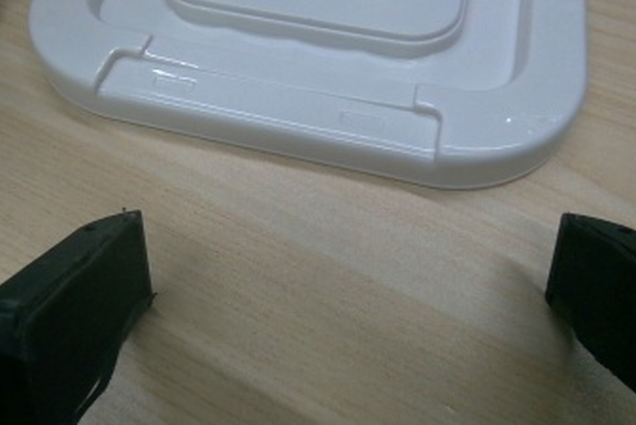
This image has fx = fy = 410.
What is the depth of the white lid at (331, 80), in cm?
11.5
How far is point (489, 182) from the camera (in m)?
0.11
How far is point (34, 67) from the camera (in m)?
0.13
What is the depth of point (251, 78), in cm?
11.5
